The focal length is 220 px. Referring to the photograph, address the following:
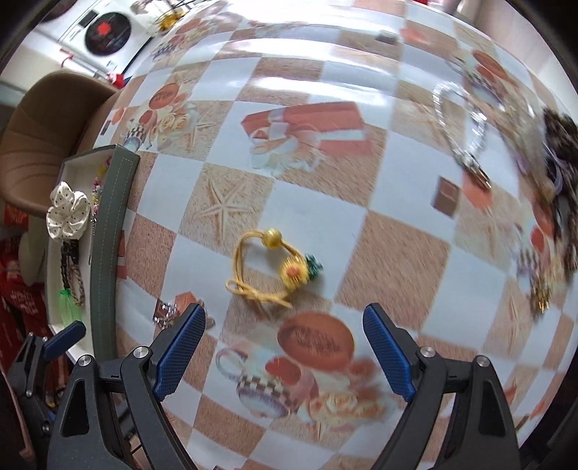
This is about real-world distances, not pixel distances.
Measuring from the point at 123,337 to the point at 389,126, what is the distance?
31.6cm

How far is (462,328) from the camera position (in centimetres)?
11.0

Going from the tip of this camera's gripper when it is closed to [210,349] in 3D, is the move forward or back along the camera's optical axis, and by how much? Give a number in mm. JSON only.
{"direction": "forward", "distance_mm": 24}

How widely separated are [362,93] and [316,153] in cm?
6.7

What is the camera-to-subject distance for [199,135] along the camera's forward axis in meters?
0.166

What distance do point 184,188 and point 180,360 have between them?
136 mm

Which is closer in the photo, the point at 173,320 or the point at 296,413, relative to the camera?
the point at 296,413

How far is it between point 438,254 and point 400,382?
3.61 inches

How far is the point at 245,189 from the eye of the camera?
15.2 centimetres

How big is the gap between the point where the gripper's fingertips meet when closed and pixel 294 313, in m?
0.013

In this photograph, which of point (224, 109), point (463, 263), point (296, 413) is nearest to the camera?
point (463, 263)

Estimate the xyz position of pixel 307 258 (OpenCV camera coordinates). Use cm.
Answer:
(1.4, 0.7, 13.4)

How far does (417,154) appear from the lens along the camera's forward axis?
0.406ft

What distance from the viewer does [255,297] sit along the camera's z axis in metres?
0.140

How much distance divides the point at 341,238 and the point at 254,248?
5.7 cm

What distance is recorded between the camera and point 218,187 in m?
0.158

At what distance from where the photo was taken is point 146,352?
2.65 inches

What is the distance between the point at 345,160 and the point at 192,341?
140 millimetres

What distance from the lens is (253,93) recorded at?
156 mm

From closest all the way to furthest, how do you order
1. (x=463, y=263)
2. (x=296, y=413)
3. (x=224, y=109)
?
(x=463, y=263) < (x=296, y=413) < (x=224, y=109)

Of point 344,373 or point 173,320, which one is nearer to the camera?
point 344,373

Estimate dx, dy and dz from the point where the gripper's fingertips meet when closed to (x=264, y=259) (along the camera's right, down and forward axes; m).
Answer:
(-0.014, -0.029, 0.017)

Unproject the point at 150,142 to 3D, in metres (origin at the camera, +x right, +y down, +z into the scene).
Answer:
(-0.140, -0.109, 0.183)

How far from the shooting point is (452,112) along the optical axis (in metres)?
0.114

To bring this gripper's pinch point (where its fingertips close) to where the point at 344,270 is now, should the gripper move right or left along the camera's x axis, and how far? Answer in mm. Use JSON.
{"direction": "right", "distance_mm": 36}

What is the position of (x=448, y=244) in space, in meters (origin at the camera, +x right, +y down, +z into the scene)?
(0.108, -0.002, 0.117)

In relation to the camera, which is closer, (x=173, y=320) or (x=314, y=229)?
(x=314, y=229)
